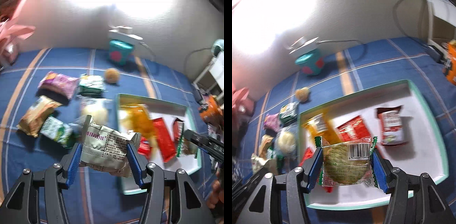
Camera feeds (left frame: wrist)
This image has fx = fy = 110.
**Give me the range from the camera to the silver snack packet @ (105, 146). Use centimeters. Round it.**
Approximately 12 centimeters

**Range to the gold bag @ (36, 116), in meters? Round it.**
Approximately 0.19 meters

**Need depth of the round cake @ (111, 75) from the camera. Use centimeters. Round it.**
Approximately 31 centimeters

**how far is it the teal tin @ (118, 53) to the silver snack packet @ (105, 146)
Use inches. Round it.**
Approximately 13 inches

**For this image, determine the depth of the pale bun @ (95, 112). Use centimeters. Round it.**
Approximately 23 centimeters

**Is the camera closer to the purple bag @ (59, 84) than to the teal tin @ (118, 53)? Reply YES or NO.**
YES

